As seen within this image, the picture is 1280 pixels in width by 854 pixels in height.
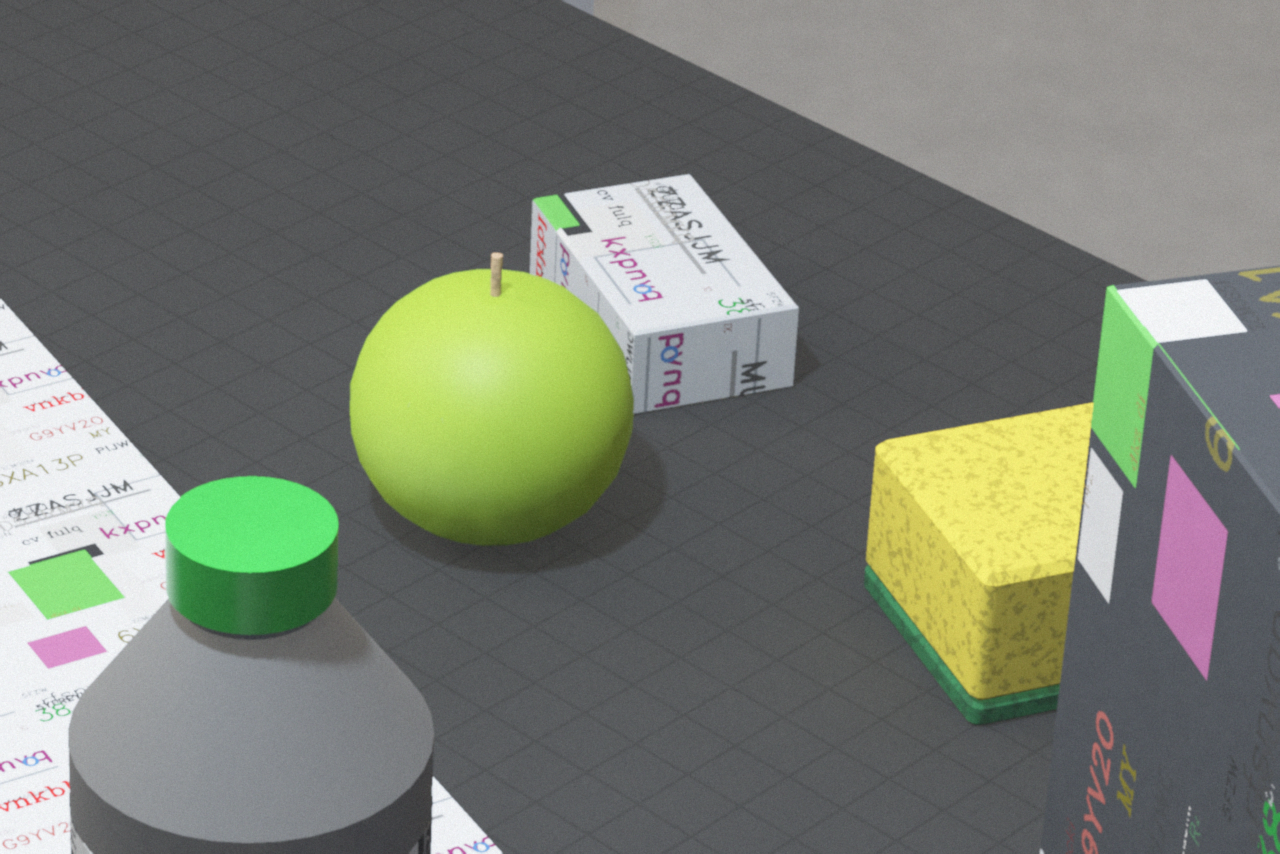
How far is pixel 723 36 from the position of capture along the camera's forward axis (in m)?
2.948

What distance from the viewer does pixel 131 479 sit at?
1.055 metres

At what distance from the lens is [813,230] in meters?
1.170

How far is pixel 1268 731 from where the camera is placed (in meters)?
0.758

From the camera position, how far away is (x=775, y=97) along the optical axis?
2.879 m

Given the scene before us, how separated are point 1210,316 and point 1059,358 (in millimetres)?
327

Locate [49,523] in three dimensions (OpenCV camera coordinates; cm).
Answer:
(-13.6, 2.2, 103.8)

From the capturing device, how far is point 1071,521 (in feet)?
3.236

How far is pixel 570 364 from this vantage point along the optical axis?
1.009 meters

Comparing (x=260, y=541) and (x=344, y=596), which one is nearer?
(x=260, y=541)

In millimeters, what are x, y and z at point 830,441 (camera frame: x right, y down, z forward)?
(46, 4, 1084)

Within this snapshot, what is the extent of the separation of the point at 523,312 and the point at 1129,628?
0.239 metres

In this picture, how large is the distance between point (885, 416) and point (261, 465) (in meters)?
0.153

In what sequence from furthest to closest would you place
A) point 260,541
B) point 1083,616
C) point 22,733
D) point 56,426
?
point 56,426, point 22,733, point 1083,616, point 260,541

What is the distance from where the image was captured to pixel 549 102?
122.3cm

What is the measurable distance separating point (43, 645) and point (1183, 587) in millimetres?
311

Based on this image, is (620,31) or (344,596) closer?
(344,596)

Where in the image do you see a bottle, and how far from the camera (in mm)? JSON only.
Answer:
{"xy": [251, 700], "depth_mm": 776}
